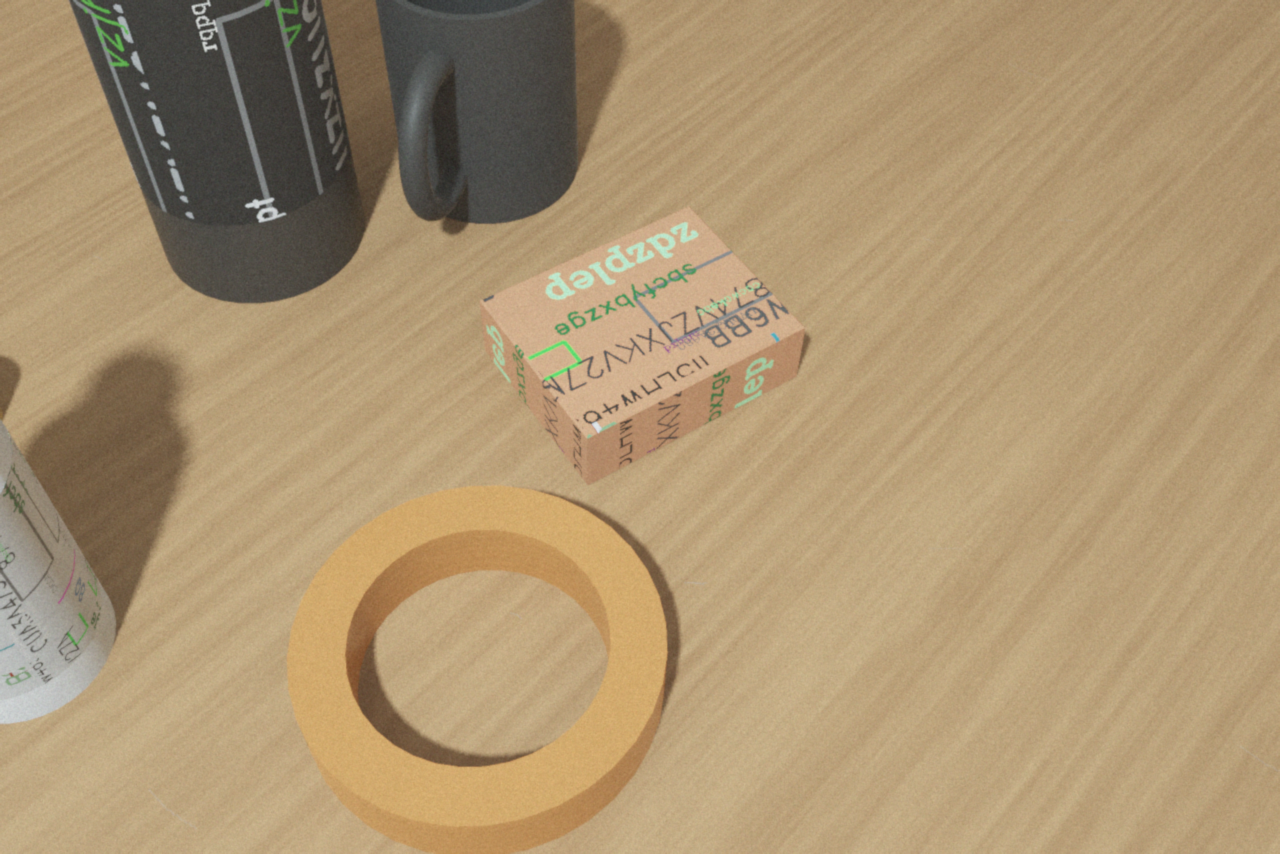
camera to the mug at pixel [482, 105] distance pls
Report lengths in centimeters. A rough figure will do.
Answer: 47 cm
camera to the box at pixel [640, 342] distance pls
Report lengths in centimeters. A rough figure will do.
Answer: 44 cm
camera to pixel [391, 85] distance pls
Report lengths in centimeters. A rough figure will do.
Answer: 49 cm
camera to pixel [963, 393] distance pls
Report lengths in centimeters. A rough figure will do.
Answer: 47 cm
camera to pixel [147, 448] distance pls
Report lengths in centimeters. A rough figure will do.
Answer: 45 cm
